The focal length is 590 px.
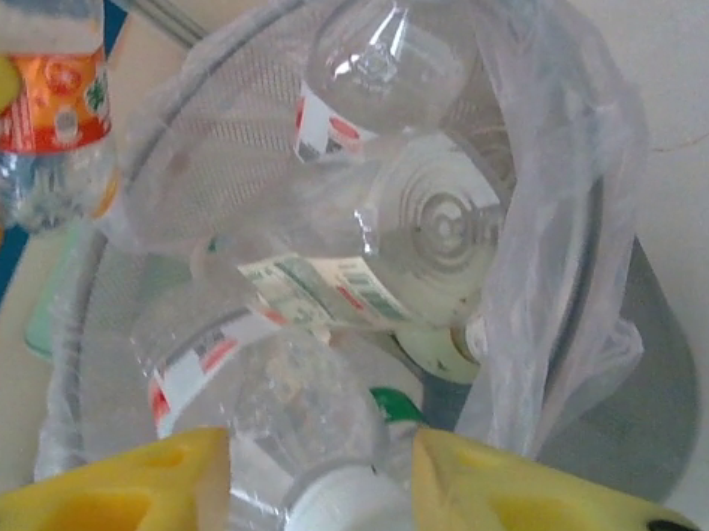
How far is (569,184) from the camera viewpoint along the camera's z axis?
144 mm

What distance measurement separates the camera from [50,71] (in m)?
0.21

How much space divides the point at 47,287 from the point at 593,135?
2.583 feet

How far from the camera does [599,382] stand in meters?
0.16

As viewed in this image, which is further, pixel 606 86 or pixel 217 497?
pixel 606 86

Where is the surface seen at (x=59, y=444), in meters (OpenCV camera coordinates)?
(-0.131, 0.079, 0.253)

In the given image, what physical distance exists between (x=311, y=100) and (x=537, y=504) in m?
0.19

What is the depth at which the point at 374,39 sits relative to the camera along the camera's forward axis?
0.20 meters

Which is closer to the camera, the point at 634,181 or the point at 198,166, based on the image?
the point at 634,181

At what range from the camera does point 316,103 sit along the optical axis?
0.762 ft

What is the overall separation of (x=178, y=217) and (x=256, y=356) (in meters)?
0.15

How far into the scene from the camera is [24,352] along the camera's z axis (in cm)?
78.2

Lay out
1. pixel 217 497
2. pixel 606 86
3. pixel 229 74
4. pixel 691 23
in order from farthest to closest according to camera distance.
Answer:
1. pixel 691 23
2. pixel 229 74
3. pixel 606 86
4. pixel 217 497

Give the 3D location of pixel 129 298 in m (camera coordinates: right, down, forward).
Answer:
(-0.124, 0.018, 0.315)

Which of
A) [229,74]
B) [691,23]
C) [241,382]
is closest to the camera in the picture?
[241,382]

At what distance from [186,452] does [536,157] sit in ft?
0.36

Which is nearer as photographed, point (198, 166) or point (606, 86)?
point (606, 86)

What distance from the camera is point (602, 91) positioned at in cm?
14.7

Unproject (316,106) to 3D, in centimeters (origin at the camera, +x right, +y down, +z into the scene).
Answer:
(-1.5, -6.4, 23.4)

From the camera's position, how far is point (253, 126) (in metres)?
0.32

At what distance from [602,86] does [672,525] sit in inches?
4.43

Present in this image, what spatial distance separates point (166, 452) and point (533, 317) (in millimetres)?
91

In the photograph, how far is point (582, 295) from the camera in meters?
0.14
